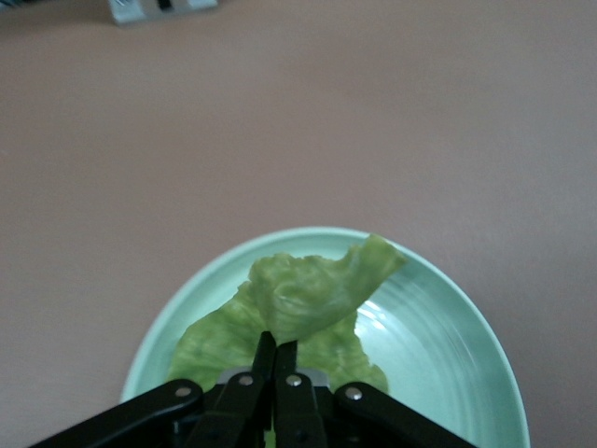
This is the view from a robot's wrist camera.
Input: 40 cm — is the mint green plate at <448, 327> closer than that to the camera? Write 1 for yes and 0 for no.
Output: 1
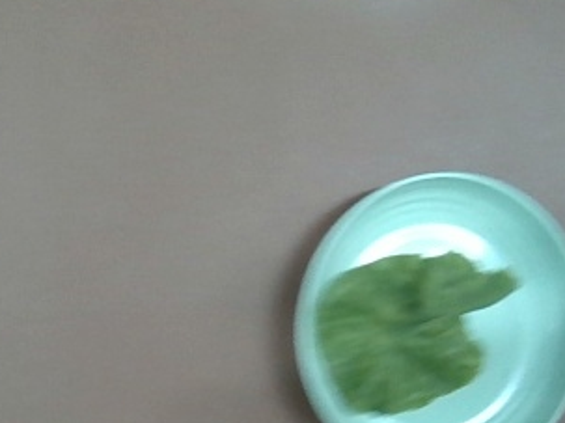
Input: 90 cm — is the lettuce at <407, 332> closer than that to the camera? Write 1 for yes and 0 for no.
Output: 1
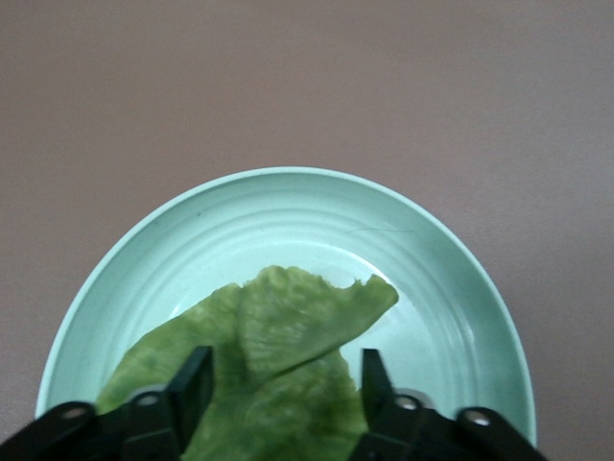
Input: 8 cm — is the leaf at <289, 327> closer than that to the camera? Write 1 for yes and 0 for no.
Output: 0
